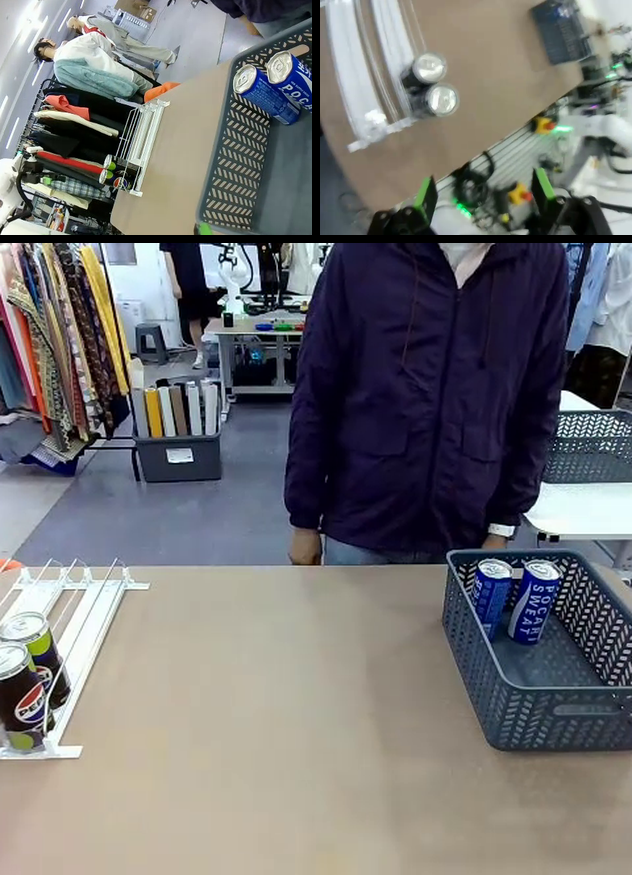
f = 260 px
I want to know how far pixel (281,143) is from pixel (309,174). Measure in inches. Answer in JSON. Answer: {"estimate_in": 4.1}
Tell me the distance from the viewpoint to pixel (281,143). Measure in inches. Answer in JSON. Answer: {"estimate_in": 18.5}
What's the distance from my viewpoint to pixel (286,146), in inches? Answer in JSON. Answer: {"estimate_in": 17.9}
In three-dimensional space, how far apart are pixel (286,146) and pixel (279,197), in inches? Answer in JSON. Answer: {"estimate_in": 3.8}
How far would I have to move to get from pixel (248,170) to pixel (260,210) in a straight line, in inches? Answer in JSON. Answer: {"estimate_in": 3.1}
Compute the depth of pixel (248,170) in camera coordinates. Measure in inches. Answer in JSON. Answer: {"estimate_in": 17.9}
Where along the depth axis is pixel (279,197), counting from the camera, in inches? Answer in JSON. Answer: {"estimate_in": 16.6}
